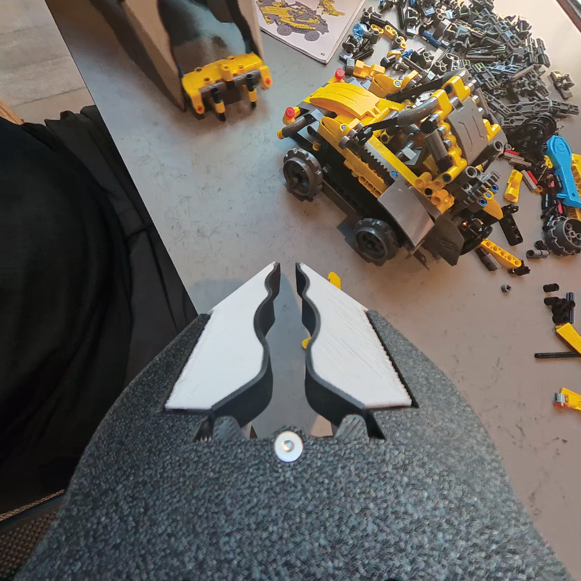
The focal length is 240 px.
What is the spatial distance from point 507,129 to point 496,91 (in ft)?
0.149

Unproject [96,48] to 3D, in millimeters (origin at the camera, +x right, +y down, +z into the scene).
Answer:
(-173, -217, 218)

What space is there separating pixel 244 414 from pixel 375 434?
36 mm

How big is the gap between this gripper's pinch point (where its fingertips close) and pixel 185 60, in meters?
0.237

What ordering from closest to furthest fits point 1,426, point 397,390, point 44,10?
point 397,390 < point 1,426 < point 44,10

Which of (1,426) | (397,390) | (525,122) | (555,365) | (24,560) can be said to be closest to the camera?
(397,390)

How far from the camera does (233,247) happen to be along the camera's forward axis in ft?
0.661

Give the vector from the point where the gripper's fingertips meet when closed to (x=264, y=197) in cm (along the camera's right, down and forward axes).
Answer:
(-2.3, -6.8, 6.1)

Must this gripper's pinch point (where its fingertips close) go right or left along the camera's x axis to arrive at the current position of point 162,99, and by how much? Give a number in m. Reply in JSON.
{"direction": "left", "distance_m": 0.114}

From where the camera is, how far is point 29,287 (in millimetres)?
176

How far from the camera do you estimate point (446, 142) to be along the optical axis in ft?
0.477

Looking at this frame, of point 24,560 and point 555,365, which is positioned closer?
point 24,560

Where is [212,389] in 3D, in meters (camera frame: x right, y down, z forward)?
(-0.021, 0.027, 0.067)

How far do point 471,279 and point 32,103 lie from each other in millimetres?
1456

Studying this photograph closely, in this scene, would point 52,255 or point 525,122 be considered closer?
point 52,255

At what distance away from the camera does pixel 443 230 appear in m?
0.184

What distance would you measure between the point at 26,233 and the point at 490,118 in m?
0.330

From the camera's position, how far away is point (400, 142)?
0.187m

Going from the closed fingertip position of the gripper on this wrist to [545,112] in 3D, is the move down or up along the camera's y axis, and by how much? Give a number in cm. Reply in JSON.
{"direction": "up", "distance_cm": 17.7}

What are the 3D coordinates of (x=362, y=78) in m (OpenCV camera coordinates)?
(0.076, -0.221, 0.255)

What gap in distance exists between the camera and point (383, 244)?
185mm

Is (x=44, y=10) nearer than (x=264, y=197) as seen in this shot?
No

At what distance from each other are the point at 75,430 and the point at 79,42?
360 mm

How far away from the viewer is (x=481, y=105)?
6.12 inches

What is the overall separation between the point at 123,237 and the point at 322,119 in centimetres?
22.9

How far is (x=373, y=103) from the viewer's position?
0.184 m

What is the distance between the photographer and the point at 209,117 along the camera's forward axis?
8.71 inches
